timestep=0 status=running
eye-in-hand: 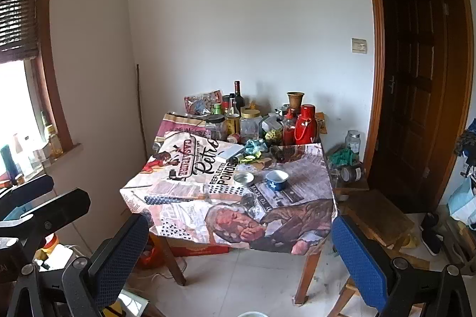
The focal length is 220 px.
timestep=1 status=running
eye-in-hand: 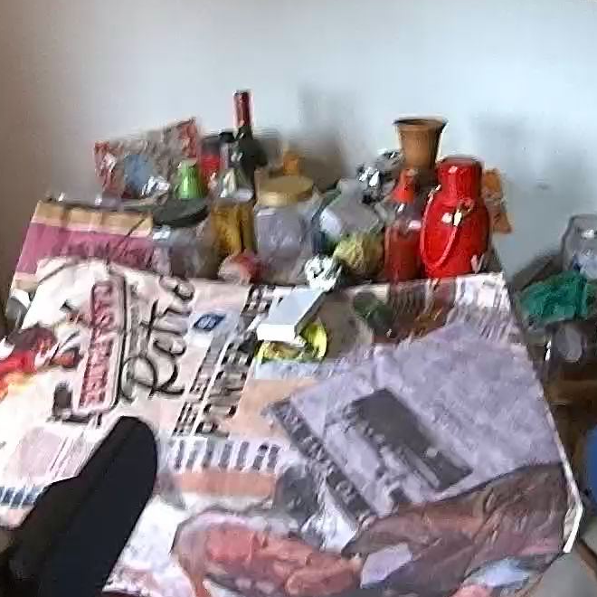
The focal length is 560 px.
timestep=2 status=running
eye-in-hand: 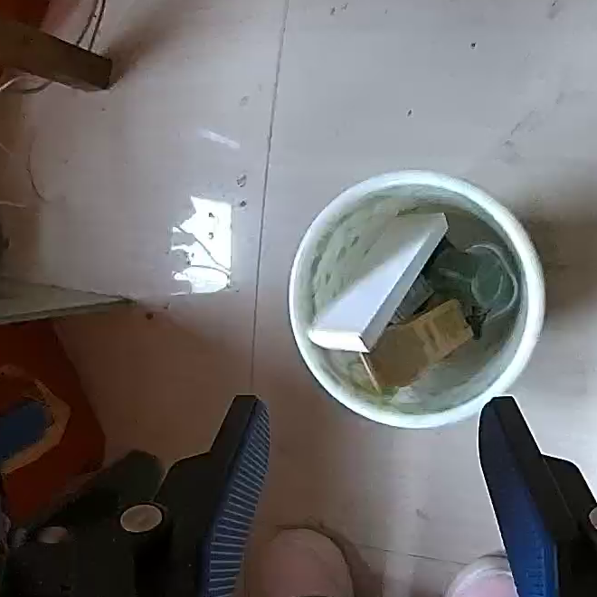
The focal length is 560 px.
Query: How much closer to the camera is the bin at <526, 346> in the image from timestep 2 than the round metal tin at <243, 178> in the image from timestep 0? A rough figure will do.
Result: 405 millimeters
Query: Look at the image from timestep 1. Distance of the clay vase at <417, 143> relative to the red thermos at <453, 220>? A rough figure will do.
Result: about 151 millimeters
